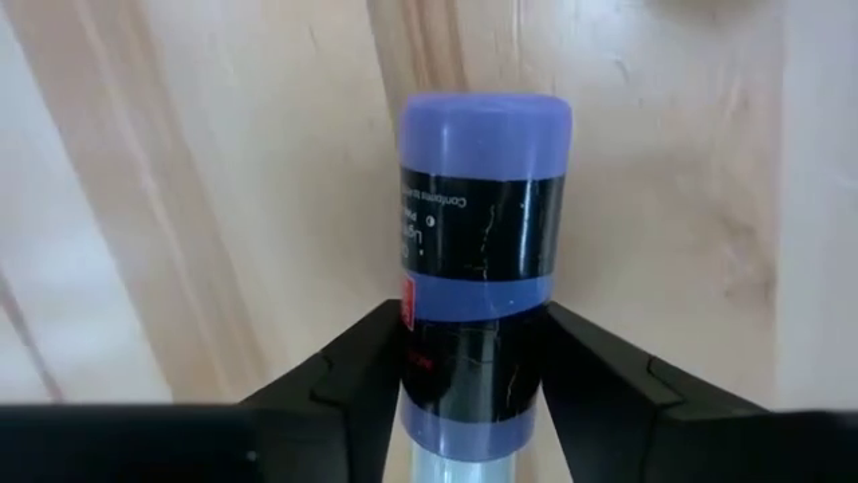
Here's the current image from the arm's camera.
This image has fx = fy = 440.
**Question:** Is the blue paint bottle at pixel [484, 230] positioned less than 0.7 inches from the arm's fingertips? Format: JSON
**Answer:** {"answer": false}

